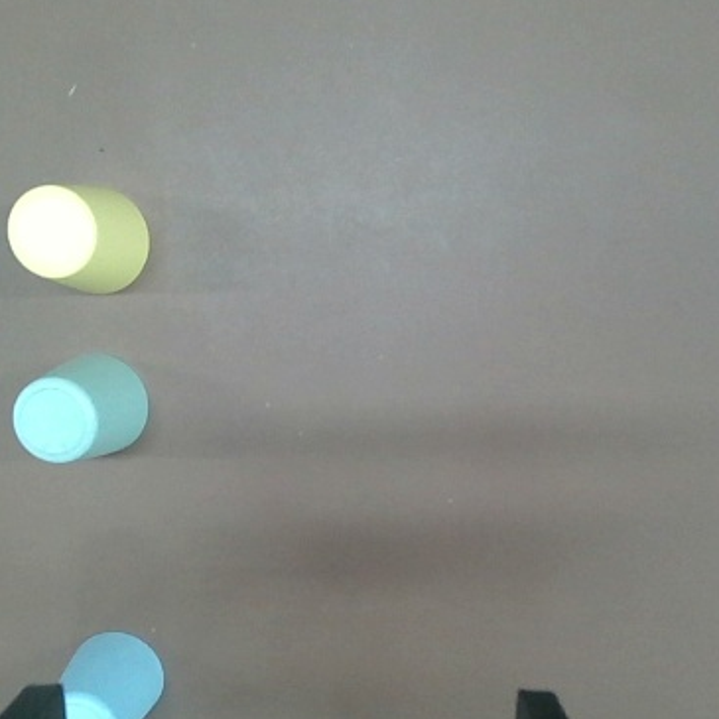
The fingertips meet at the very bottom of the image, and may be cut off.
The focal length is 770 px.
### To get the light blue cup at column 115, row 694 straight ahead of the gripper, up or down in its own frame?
Down

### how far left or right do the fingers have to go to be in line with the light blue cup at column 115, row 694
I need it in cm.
Left 15.3 cm

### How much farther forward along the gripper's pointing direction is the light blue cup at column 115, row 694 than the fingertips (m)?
About 0.362 m

